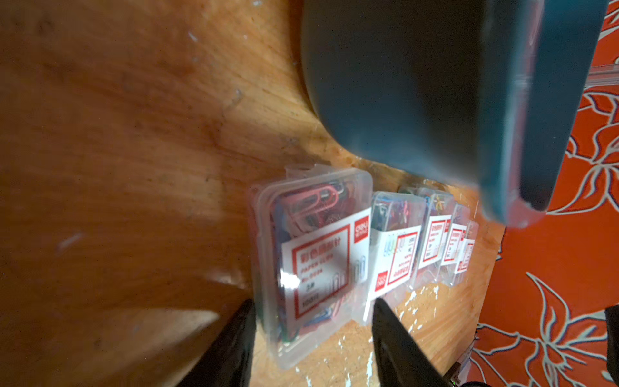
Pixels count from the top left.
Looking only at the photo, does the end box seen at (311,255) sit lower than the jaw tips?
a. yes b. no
b
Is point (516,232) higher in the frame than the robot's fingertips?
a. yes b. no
a
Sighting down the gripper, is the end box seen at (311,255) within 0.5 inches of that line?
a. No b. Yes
a
